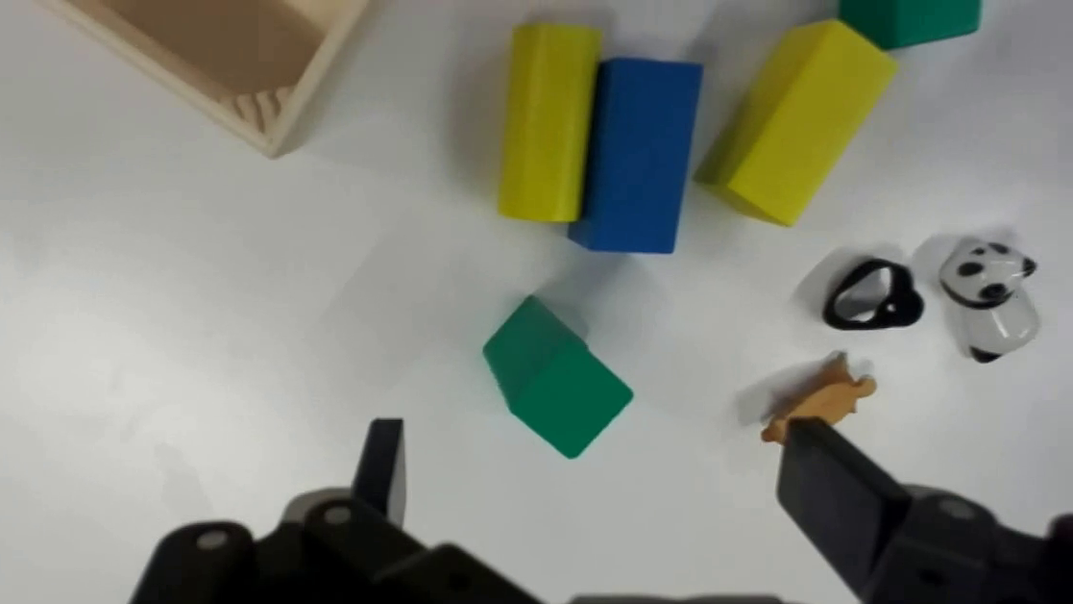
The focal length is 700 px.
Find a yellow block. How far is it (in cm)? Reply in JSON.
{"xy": [827, 73], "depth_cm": 22.4}
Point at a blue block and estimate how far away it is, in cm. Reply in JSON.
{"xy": [647, 89], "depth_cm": 21.9}
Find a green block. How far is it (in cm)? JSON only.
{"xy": [567, 395], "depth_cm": 21.6}
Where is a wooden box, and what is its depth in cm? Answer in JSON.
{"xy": [242, 54], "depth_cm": 22.9}
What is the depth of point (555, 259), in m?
0.265
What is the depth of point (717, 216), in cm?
26.6
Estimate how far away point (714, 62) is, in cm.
24.9
